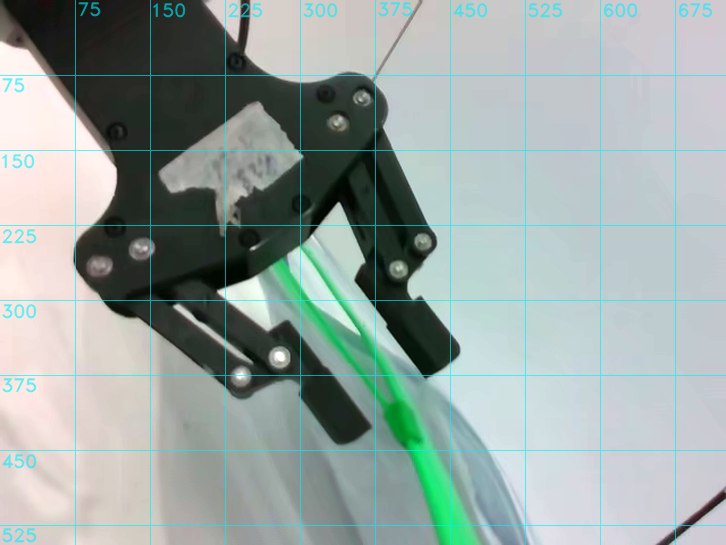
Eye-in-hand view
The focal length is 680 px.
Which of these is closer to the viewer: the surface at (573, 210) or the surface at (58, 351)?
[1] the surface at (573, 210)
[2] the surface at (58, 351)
2
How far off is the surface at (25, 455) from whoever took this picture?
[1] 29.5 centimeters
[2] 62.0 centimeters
1
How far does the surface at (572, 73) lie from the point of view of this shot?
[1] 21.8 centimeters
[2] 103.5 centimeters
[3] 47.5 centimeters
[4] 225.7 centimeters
3
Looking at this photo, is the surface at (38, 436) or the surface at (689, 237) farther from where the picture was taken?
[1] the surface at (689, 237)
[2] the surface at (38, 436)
1
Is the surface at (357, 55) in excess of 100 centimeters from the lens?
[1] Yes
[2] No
2
